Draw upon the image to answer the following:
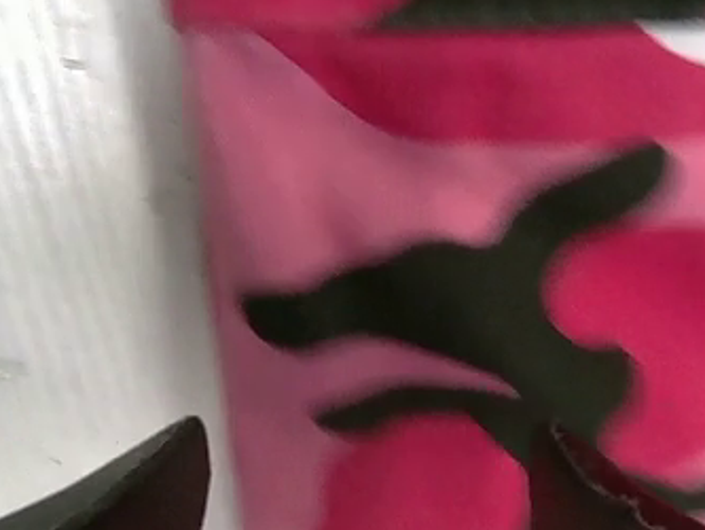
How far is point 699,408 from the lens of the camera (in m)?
0.166

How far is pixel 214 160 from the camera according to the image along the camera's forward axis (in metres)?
0.160

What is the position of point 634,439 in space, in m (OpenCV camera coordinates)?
(0.059, 0.037, 0.168)

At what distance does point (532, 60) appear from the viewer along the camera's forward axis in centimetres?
14.9

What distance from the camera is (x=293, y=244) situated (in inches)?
6.31

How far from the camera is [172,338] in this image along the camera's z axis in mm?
178

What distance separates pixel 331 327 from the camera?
0.557ft

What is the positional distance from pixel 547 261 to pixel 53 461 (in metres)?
0.115

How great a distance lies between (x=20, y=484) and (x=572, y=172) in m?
0.136

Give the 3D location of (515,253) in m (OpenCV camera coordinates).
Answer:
(0.032, -0.002, 0.161)

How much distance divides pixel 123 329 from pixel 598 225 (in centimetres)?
9.9

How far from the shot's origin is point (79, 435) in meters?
0.183

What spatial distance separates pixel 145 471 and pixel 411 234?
7.2 cm

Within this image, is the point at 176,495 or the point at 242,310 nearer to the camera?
the point at 176,495

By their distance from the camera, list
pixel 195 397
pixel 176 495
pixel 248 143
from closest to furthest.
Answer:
1. pixel 176 495
2. pixel 248 143
3. pixel 195 397

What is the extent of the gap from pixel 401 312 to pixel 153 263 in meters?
0.051

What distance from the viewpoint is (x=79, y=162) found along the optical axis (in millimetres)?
165

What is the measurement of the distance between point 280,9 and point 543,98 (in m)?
0.049

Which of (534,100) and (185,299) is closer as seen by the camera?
(534,100)

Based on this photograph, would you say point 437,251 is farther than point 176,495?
Yes

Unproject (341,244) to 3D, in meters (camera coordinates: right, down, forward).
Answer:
(-0.002, -0.004, 0.164)

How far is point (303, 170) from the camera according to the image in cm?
15.6

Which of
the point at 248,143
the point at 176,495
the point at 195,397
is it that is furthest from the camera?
the point at 195,397
